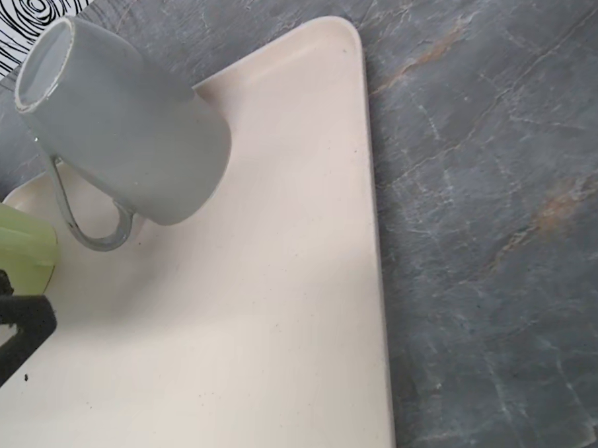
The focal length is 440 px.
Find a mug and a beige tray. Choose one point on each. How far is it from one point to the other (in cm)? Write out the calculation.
Mug: at (115, 119), depth ≈ 22.7 cm
Beige tray: at (194, 430), depth ≈ 23.3 cm
Difference across the image ≈ 15.6 cm
Depth difference = 23.3 - 22.7 = 0.6 cm
Straight-line distance = √(difference across the image² + depth difference²) = √(15.6² + 0.6²) = 15.6 cm
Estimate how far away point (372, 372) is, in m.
0.187
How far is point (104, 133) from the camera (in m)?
0.229
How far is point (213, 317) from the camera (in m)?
0.249
